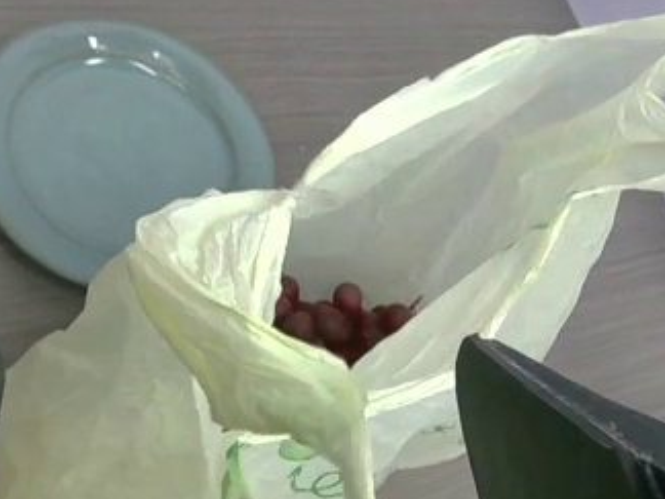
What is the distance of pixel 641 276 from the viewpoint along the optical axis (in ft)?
2.626

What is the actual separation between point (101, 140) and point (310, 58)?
8.71 inches

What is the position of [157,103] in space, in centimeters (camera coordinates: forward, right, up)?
(58.4, -12.9, 10.7)

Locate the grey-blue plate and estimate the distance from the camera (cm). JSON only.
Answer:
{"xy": [111, 138], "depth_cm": 55.3}

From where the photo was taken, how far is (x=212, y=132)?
0.597 m

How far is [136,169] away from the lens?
0.553 meters

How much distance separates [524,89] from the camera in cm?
37.2

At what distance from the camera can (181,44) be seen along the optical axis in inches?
23.70

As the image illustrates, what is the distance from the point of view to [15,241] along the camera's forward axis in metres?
0.477

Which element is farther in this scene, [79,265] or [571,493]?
[79,265]

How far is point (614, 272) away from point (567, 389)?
70.5 centimetres

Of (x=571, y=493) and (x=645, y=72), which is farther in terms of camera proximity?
(x=645, y=72)

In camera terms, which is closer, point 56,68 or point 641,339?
point 56,68

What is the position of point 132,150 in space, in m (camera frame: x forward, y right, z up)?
(0.558, -0.141, 0.069)

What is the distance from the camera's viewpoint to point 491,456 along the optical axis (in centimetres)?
13.3

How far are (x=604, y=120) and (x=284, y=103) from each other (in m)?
0.341

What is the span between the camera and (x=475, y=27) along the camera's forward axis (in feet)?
2.720

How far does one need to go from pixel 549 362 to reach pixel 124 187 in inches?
14.86
